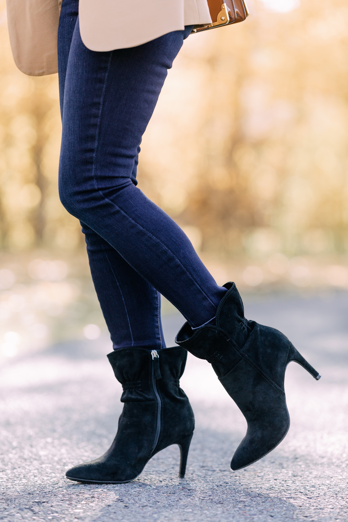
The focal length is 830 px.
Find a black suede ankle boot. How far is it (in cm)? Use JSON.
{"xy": [247, 372], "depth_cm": 143.1}
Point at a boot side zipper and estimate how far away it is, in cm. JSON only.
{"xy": [158, 400], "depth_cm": 152.1}
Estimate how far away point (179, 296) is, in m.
1.403
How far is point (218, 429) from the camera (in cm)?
193.4
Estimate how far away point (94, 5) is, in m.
1.338
